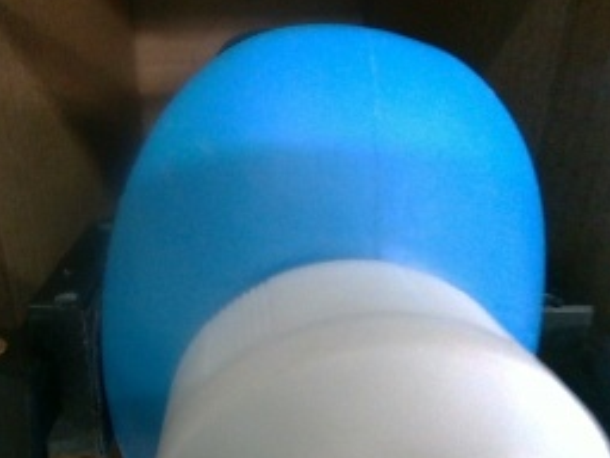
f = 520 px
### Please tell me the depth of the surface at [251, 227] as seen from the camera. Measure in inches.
2.7 inches

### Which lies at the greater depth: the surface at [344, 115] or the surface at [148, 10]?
the surface at [148, 10]

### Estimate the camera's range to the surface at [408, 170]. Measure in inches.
2.8 inches

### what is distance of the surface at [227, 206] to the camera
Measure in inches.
2.7 inches

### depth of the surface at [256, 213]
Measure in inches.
2.7 inches

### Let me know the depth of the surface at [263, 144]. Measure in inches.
2.6 inches

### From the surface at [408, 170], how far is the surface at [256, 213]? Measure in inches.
0.8 inches

